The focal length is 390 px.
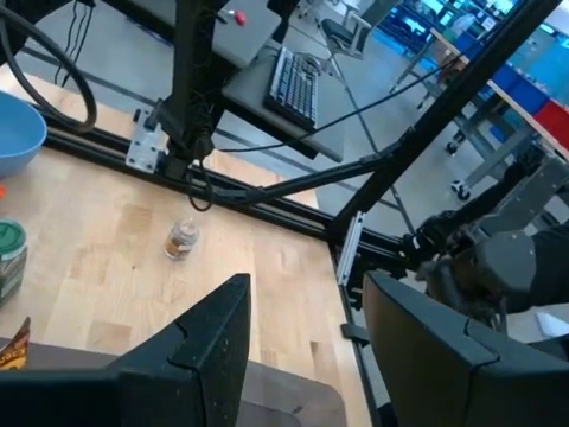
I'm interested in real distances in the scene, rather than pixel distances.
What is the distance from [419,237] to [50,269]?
762 mm

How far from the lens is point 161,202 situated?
2.151 ft

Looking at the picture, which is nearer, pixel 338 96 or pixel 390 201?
pixel 338 96

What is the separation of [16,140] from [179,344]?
614mm

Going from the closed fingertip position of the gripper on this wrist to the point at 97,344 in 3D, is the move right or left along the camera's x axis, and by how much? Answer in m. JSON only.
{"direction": "left", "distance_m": 0.226}

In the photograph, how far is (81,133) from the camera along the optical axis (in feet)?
2.109

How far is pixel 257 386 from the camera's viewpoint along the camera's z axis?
1.680 feet

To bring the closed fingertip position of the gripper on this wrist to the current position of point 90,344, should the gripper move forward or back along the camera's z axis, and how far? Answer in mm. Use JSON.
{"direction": "forward", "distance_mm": 327}

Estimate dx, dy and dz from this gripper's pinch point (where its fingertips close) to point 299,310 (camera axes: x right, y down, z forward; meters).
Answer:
(0.019, 0.144, 0.545)

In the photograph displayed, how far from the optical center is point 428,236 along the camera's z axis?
90.2 centimetres

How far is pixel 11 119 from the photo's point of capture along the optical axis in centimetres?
53.8

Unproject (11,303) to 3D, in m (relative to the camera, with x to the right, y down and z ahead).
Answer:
(-0.312, 0.102, 0.420)

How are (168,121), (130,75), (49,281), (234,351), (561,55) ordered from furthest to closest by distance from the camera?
(561,55)
(130,75)
(168,121)
(49,281)
(234,351)

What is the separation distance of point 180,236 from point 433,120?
45.4 cm

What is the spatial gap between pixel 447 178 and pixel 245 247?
4.158 m

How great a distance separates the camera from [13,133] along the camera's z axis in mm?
538

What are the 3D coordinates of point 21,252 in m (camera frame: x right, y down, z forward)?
(-0.265, 0.039, 0.373)

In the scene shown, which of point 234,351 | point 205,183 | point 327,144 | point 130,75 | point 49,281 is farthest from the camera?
point 130,75

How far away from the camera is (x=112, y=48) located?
261.0cm

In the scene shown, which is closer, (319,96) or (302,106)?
(302,106)

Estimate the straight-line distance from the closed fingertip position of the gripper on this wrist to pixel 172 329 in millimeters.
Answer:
47

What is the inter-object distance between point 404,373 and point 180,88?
22.03 inches

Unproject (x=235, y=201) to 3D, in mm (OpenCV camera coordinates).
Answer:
(-94, -24, 730)

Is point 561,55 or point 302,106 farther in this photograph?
point 561,55

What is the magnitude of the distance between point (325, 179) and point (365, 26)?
395.9 centimetres

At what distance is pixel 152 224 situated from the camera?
0.611 m

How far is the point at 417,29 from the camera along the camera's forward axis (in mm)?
4628
